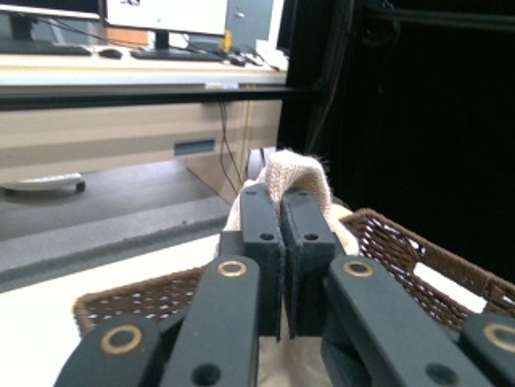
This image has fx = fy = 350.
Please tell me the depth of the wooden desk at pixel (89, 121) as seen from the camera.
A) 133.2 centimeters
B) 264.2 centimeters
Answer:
A
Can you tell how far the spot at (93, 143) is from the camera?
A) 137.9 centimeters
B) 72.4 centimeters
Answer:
A
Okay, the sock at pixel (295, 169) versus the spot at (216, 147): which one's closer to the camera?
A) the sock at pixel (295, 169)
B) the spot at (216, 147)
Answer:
A
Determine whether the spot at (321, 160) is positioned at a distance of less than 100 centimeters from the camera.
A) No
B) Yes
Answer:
A
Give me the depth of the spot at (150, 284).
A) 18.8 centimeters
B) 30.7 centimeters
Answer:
B
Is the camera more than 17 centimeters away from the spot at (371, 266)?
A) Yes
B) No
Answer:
B
